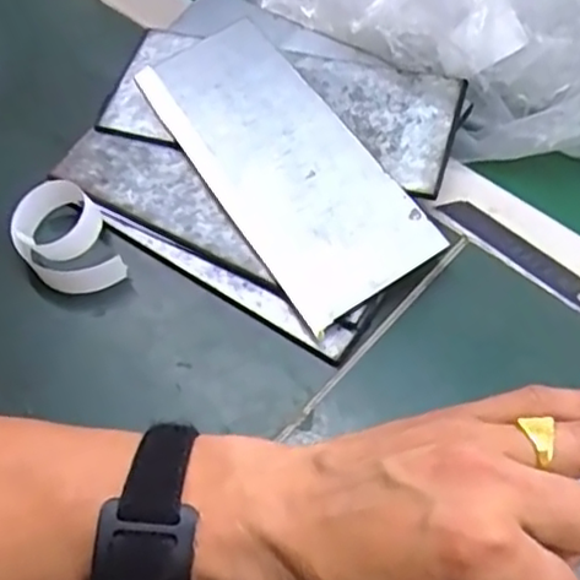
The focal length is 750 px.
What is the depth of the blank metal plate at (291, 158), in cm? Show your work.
Endpoints: (199, 40), (380, 290)
Physical size: about 17.3 cm
Size in pixels = sqrt((380 - 199)^2 + (290 - 40)^2) = 309 px
Depth = focal length * physical size / size in pixels = 750 * 17.3 / 309 = 42.0 cm
